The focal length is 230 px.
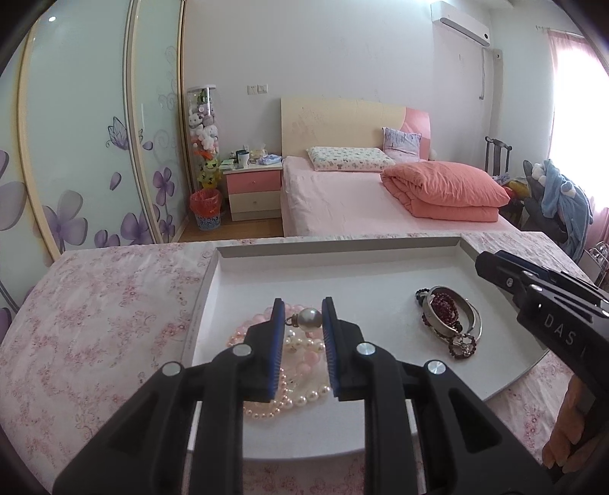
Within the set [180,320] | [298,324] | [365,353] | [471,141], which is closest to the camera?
[365,353]

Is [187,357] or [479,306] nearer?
[187,357]

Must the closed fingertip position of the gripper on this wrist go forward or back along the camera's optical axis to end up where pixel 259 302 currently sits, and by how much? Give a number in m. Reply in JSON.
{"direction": "forward", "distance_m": 0.098}

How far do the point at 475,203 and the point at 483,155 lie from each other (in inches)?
83.40

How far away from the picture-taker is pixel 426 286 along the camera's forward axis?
246 millimetres

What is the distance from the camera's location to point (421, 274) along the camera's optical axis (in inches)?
10.42

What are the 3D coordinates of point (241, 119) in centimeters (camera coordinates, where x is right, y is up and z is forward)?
(-55.0, 114.7, 180.9)

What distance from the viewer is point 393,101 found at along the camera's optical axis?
72.41 inches

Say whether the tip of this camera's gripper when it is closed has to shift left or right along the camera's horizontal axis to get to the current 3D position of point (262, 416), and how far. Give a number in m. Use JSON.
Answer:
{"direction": "left", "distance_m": 0.028}

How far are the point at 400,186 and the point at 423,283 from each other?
1205 millimetres

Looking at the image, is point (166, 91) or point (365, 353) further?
point (166, 91)

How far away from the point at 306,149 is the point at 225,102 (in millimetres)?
868

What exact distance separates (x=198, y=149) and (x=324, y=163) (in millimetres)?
1064

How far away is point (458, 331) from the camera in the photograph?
179mm

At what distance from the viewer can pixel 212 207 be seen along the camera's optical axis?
1.750 meters

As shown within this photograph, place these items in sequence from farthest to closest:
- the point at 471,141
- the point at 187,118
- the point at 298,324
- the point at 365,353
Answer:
the point at 471,141
the point at 187,118
the point at 298,324
the point at 365,353

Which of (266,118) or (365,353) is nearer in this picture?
(365,353)

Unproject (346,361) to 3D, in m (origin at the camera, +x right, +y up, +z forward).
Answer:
(0.015, -0.040, 0.076)

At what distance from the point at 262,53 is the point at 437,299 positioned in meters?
2.219

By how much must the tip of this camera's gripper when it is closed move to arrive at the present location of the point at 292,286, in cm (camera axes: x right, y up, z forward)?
(-1.2, -0.6, 12.0)

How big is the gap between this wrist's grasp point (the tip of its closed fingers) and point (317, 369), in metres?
0.064

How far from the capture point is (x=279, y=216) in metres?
1.986

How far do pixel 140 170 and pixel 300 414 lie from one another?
1.495 metres

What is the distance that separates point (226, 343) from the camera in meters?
0.173

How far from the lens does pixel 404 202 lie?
120.7 cm

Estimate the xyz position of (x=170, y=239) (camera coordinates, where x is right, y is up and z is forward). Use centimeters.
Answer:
(-101.6, 7.1, 158.4)

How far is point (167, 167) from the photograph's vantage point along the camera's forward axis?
4.925ft
